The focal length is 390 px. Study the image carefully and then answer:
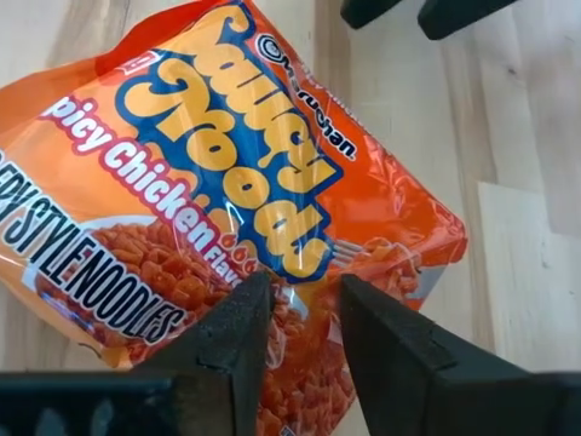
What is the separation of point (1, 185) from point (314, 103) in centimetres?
8.8

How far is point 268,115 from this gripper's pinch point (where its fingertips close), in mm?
50

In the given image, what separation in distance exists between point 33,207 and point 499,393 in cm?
10.2

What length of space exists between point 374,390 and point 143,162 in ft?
0.254

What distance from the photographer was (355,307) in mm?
89

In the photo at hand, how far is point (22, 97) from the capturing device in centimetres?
10.2

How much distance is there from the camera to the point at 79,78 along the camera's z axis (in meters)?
0.108

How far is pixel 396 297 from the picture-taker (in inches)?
4.51

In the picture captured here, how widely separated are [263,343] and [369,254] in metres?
0.041

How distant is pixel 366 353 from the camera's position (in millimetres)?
83

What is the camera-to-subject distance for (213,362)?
0.059 meters

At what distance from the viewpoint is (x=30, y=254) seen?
92 mm

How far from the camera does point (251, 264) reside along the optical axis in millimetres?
105

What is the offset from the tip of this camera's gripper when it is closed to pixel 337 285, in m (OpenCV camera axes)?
(0.009, -0.001, 0.000)

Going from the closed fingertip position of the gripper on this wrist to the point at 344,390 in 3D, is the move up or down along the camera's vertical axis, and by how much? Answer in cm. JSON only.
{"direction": "down", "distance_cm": 2.8}

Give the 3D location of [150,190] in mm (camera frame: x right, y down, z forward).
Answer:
(-37, -7, 100)

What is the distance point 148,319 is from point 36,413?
0.209 ft

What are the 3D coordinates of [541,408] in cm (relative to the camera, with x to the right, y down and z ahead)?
(2.4, 1.8, 3.8)

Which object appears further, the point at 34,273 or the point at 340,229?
the point at 340,229

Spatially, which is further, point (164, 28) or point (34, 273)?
point (164, 28)

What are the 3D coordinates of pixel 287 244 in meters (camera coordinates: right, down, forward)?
(-0.001, 0.007, 0.108)

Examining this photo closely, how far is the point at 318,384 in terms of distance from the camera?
0.106 m

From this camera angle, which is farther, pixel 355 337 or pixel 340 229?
pixel 340 229

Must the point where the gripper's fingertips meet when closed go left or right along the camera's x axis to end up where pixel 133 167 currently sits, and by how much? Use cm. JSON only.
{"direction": "left", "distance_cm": 4.5}

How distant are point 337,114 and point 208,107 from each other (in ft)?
0.132
